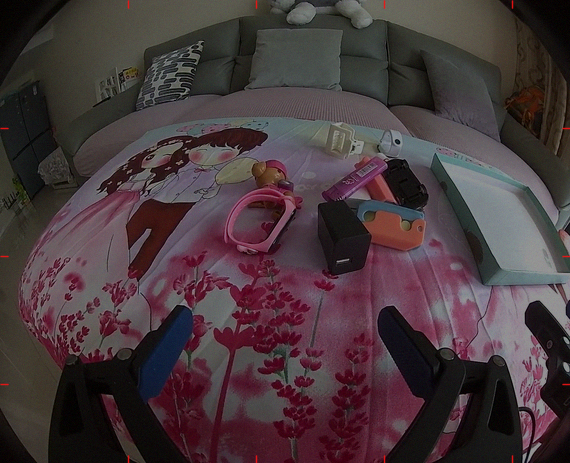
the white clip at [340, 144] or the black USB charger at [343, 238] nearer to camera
The black USB charger
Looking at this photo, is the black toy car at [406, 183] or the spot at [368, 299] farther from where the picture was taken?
The black toy car at [406, 183]
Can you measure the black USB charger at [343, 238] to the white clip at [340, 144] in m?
0.21 m
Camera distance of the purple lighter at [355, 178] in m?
0.20 m
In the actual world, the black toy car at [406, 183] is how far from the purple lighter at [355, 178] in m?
0.06 m
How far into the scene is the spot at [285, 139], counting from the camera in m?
0.35 m
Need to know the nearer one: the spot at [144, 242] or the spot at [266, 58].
The spot at [144, 242]
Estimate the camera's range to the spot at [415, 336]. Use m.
0.08 m
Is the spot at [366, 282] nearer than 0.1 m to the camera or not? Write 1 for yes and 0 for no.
0
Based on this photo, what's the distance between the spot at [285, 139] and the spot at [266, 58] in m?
0.71 m
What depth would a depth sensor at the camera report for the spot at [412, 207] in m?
0.19 m
